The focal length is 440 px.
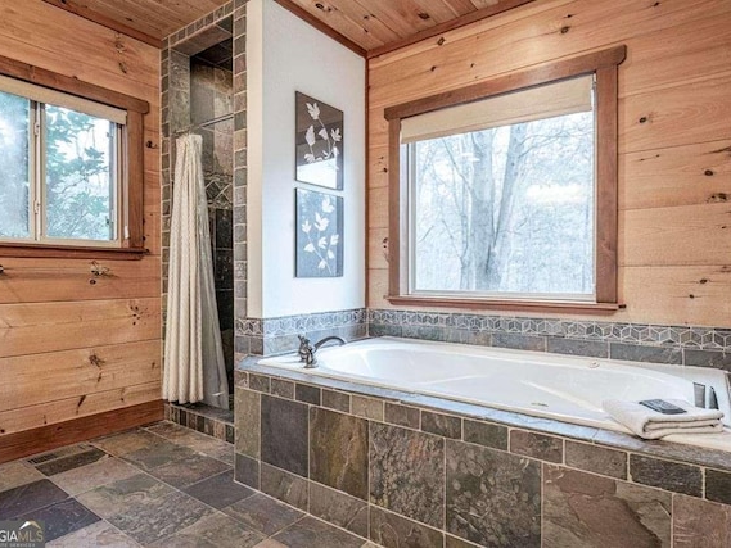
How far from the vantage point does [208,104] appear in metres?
3.12

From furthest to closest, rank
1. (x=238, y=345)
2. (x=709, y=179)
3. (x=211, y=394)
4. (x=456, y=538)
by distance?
(x=211, y=394)
(x=238, y=345)
(x=709, y=179)
(x=456, y=538)

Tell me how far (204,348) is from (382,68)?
7.02ft

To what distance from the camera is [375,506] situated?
5.23 feet

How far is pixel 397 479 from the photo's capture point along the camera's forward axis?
60.3 inches

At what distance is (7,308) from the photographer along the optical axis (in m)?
2.25

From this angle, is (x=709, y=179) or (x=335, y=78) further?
(x=335, y=78)

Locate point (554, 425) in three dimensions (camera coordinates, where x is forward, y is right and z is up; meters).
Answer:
(1.25, 0.55, -0.44)

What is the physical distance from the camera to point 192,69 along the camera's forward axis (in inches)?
118

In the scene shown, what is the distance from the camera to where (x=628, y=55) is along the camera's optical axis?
201 centimetres

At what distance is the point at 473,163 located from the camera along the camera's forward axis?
2617 mm

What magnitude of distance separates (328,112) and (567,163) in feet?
4.51

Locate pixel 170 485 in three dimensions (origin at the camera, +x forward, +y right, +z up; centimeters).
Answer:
(202, -90, -97)

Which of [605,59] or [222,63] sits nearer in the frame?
[605,59]

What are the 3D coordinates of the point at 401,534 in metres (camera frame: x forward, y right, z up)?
(1.53, 0.13, -0.92)

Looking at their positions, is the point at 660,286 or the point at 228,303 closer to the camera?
the point at 660,286

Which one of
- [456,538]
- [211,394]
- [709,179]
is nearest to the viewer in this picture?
[456,538]

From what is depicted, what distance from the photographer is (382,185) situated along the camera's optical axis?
2.85 meters

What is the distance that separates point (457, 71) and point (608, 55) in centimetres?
79

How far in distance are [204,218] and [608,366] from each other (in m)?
2.36

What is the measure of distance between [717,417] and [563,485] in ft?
1.46

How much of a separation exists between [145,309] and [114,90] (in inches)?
53.3

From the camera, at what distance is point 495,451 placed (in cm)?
131
